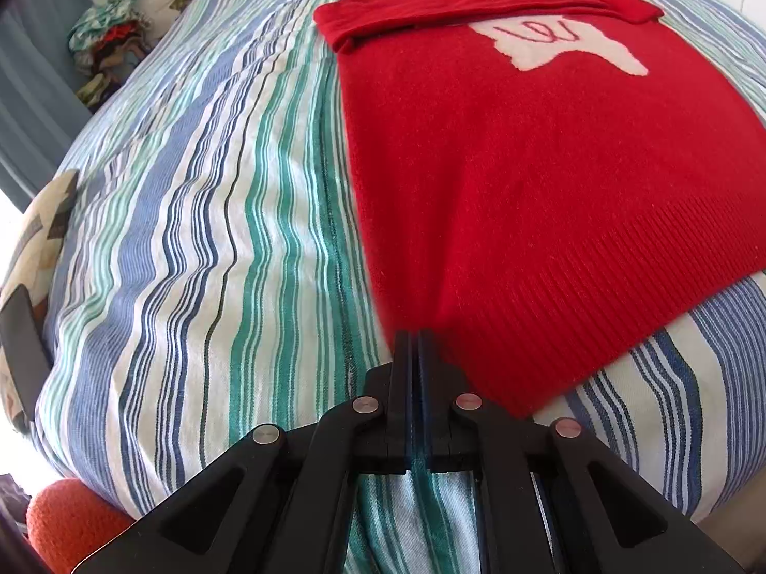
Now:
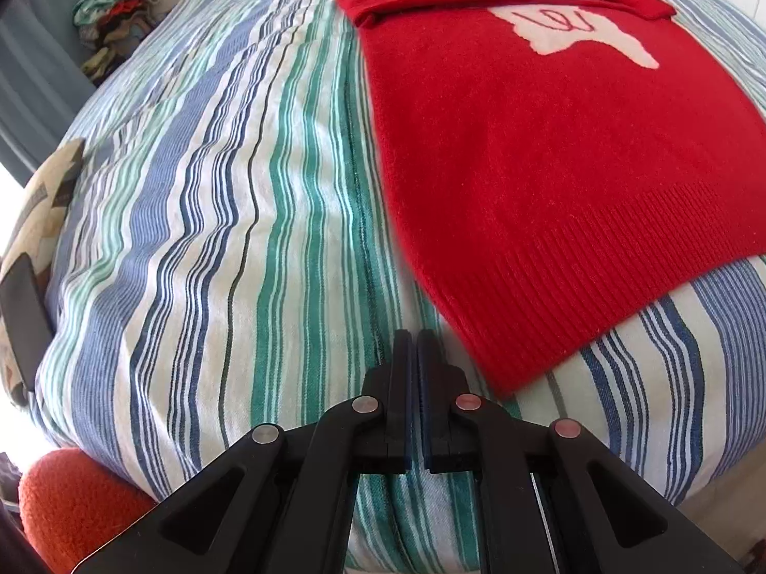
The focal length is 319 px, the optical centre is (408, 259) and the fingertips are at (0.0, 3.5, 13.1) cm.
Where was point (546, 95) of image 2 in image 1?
[528, 116]
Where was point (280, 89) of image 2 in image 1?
[257, 122]
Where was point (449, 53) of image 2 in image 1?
[427, 78]
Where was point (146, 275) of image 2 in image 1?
[133, 315]
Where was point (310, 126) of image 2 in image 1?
[284, 162]
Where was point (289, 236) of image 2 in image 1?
[265, 279]
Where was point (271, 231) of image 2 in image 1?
[248, 273]
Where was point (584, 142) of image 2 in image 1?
[570, 164]
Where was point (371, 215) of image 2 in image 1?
[347, 258]
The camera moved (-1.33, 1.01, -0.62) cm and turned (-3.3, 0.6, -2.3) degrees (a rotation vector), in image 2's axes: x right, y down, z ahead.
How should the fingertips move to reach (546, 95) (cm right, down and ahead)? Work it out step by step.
In image 1: (528, 116)
Lens distortion: too large to triangulate
Estimated depth ~ 15.5 cm
Right of the camera ~ 8.0 cm
Down from the camera ~ -9.6 cm
Offset = (right, down, depth) - fingertips = (8.0, -9.6, 15.5) - (0.0, 3.5, 13.1) = (8.0, -13.1, 2.4) cm
Between the fingers? no
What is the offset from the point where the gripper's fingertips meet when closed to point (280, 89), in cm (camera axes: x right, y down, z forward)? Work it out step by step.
In image 1: (257, 122)
Lens distortion: significant, but it mostly cancels in the depth
Without the rotation = (257, 122) rotated by (3.3, -0.6, 2.3) degrees = (255, 93)
Disparity in x = 255 - 280 = -25 px
Pixels from centre = 255 - 408 = -153 px
Depth = (focal length * move right - pixels from centre * move ahead) / disparity = (319 * (-1.33) - (-153) * (-0.62)) / (-25) = (-424.27 - 94.86) / (-25) = -519.13 / (-25) = 20.8 cm
Right of the camera ~ -9.9 cm
Down from the camera ~ -13.3 cm
Offset = (right, down, depth) - fingertips = (-9.9, -13.3, 20.8) - (0.0, 3.5, 13.1) = (-9.9, -16.8, 7.7) cm
Between the fingers? no
